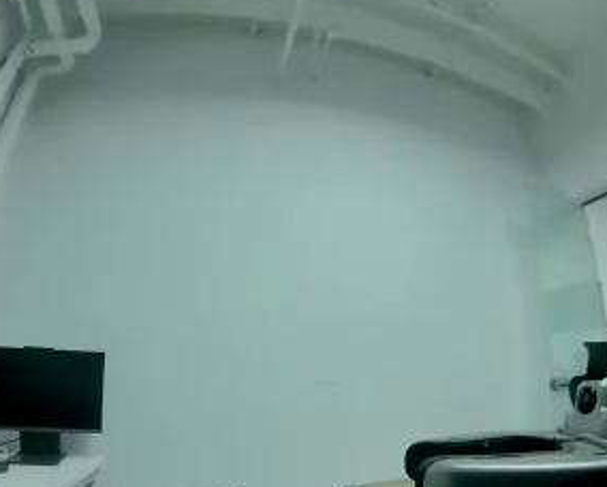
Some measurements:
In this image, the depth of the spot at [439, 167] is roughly 2224 mm.
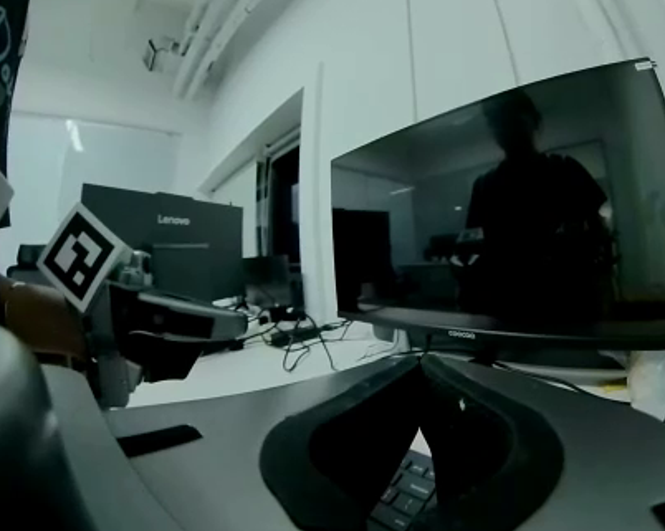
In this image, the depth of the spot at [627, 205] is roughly 142 mm.
